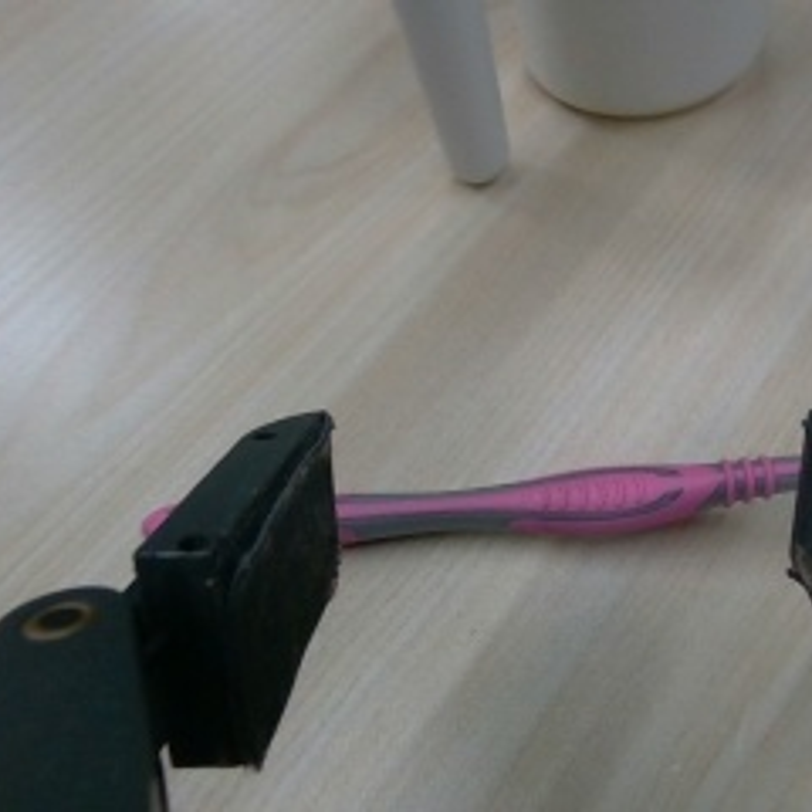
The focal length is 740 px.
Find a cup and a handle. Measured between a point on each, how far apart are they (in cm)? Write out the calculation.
Cup: pixel (630, 59), depth ≈ 18.5 cm
Handle: pixel (468, 109), depth ≈ 17.5 cm
Offset in the image plane ≈ 4.4 cm
Depth offset = 18.5 - 17.5 = 1.0 cm
Total distance = √(offset in the image plane² + depth offset²) = √(4.4² + 1.0²) = 4.5 cm
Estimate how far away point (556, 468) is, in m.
0.156
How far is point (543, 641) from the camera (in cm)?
13.9
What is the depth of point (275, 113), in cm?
23.2
